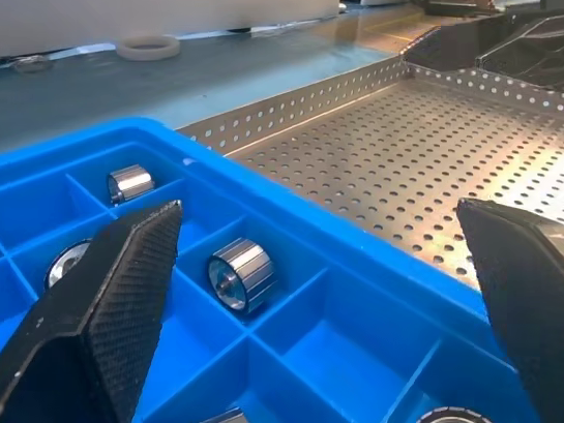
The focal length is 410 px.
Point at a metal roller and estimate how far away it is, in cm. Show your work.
Position in the image: (241, 270)
Edge pixels: (223, 247), (261, 304)
Size in pixels = √((261 - 223)² + (304 - 247)²) = 69 px
Real size ≈ 3.4 cm
Depth = focal length · real size / size in pixels = 410 · 3.4 / 69 = 20.2 cm
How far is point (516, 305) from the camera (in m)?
0.08
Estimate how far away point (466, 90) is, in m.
0.52
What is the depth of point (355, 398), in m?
0.17
